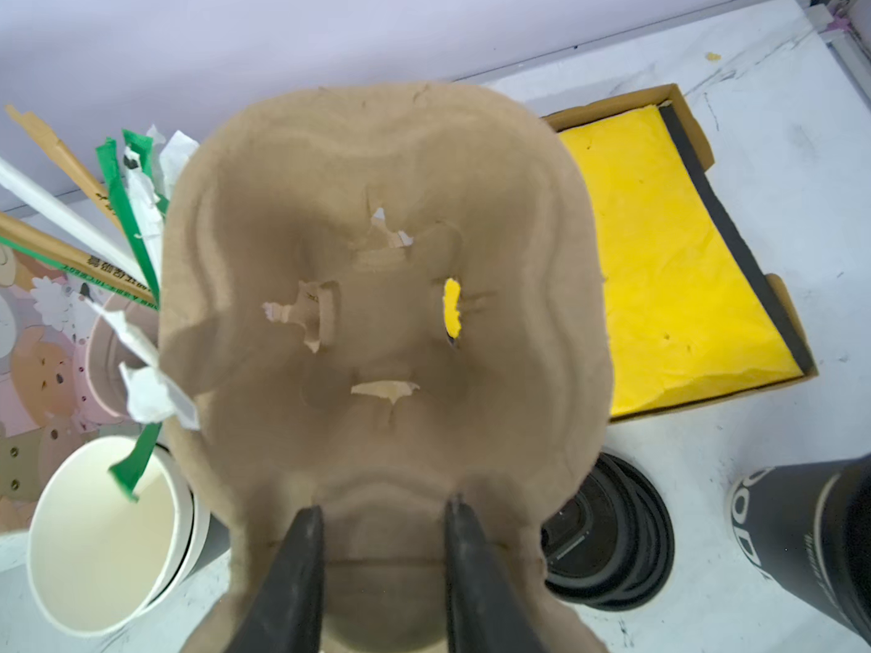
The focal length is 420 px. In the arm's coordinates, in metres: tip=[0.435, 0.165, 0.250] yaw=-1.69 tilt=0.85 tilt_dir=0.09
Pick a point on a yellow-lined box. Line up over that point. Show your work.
Yellow-lined box: pixel (673, 266)
Where the gripper would land: (375, 527)
Offset right in the image ≈ 0.164 m
Offset up in the image ≈ 0.128 m
Image right, in the arm's axes = (cos(yaw), sin(yaw)) = (cos(-1.69), sin(-1.69)) = (-0.119, -0.993)
Image up, in the arm's axes = (-sin(yaw), cos(yaw)) = (0.993, -0.119)
Move = offset right × image right + offset up × image up = 0.164 × (-0.119, -0.993) + 0.128 × (0.993, -0.119) = (0.108, -0.178) m
Goal = tip + move = (0.435, 0.165) + (0.108, -0.178) = (0.543, -0.013) m
Distance to move = √(0.108² + (-0.178)²) = 0.208 m
Lined up to begin with (within 0.02 m)? 0.208 ≥ 0.02, so no
